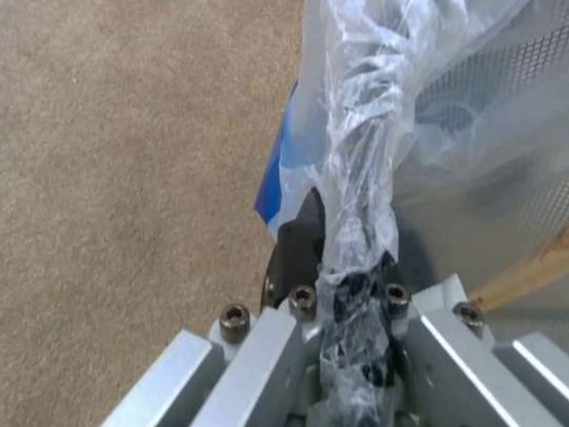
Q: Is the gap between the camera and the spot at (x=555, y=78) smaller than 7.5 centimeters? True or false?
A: false
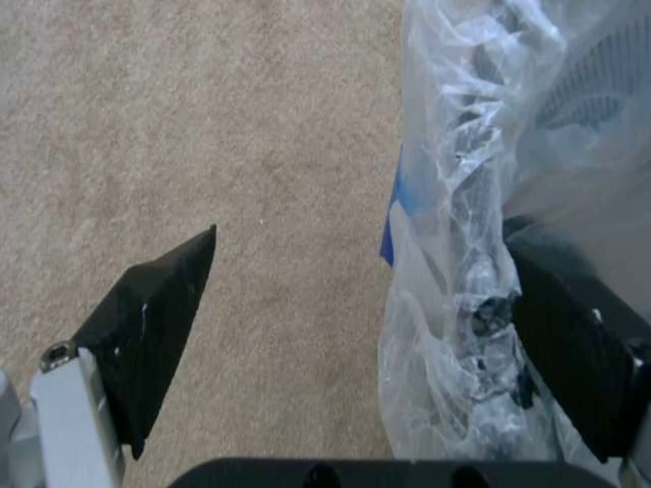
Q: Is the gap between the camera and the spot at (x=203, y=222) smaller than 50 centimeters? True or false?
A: true
